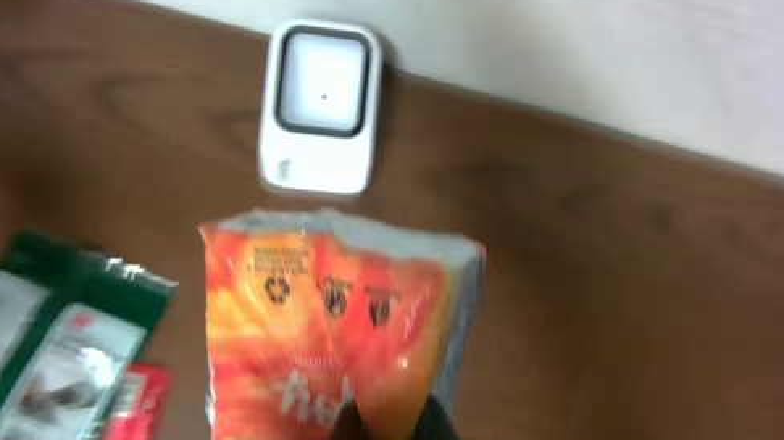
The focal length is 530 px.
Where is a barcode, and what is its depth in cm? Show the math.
Position in the image: (129, 392)
Edge pixels: (121, 415), (135, 374)
Apparent size = sqrt((135 - 121)^2 + (415 - 374)^2) = 43 px
Actual size: about 3.1 cm
Distance = focal length * actual size / apparent size = 530 * 3.1 / 43 = 38.2 cm
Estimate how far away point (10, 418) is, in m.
0.38
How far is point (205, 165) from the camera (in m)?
0.47
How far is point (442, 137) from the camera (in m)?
0.50
